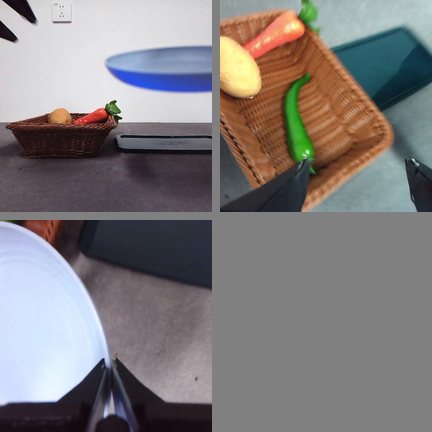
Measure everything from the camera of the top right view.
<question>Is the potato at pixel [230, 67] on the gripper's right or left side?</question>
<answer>left</answer>
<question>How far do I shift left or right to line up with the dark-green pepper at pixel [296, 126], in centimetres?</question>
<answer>left by 8.6cm</answer>
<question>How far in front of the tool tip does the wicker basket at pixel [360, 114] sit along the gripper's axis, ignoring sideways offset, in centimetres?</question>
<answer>21.4cm</answer>
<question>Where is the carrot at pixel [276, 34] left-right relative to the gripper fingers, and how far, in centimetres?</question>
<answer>left by 12.7cm</answer>
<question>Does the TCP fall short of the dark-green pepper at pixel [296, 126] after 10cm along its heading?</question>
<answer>yes</answer>
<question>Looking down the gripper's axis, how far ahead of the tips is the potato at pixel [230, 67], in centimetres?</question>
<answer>17.9cm</answer>
